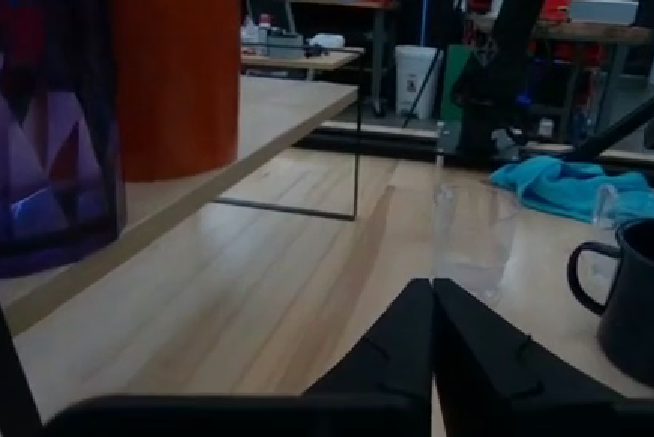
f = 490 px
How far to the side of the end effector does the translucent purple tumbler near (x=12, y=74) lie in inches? Approximately 4.5 inches to the left.
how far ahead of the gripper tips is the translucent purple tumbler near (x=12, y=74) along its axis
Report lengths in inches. The translucent purple tumbler near (x=12, y=74) is 1.6 inches ahead.
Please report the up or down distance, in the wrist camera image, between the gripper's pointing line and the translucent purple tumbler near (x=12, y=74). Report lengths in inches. You need 1.9 inches up.
